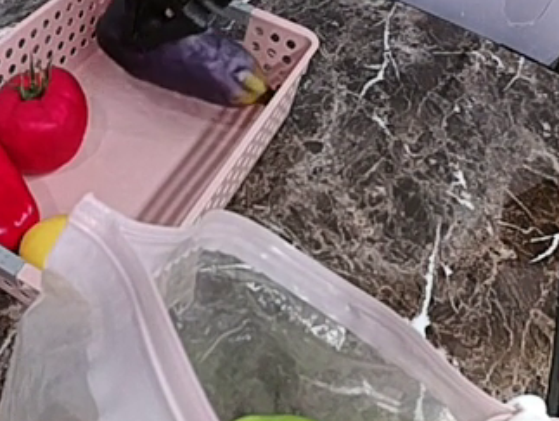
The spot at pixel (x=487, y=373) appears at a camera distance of 40.0 cm.
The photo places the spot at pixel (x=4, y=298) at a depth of 37.0 cm.
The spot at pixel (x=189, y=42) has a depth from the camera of 41.9 cm.
